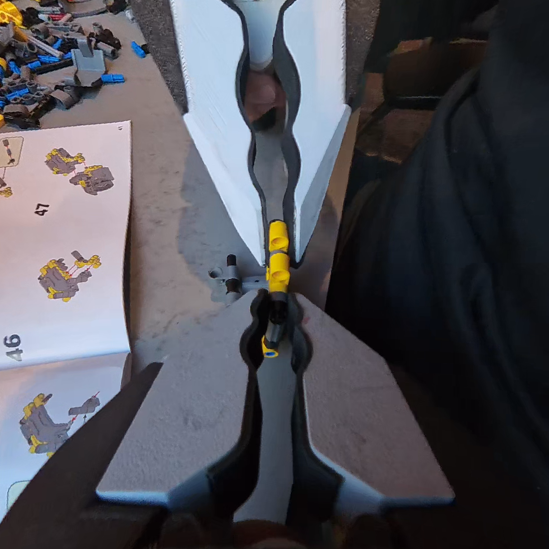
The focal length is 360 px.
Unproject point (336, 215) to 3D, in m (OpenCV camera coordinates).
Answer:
(0.037, -0.033, 0.228)

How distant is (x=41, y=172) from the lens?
0.246 metres

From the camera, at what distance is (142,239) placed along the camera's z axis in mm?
217

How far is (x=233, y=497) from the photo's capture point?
67mm

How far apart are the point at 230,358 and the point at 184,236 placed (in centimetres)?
13.7

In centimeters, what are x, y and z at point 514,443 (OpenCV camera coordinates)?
(8.8, 6.2, 12.4)

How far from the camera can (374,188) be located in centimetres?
26.1

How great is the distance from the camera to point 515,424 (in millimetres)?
125

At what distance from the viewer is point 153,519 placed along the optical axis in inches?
2.20

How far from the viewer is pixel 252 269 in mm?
204

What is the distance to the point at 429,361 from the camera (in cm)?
15.8

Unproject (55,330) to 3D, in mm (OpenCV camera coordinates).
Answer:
(-104, 28, 171)

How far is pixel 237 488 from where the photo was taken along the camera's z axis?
0.220ft
